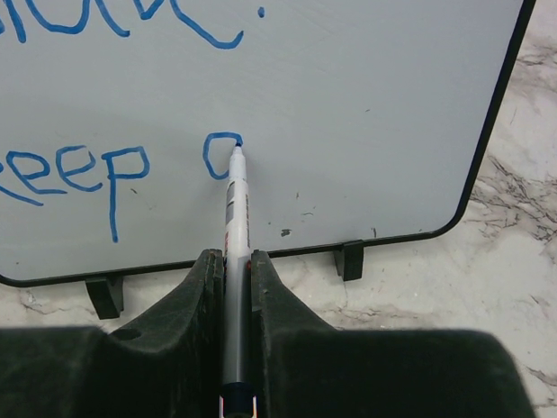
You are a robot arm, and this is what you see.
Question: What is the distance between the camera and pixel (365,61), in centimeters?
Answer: 18.6 centimeters.

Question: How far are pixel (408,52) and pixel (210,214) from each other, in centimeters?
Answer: 13.2 centimeters.

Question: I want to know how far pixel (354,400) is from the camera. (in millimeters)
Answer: 30 millimeters.

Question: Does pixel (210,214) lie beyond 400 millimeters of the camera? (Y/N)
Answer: N.

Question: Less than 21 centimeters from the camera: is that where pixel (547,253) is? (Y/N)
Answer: N.

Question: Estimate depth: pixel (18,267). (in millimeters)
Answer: 223 millimeters.

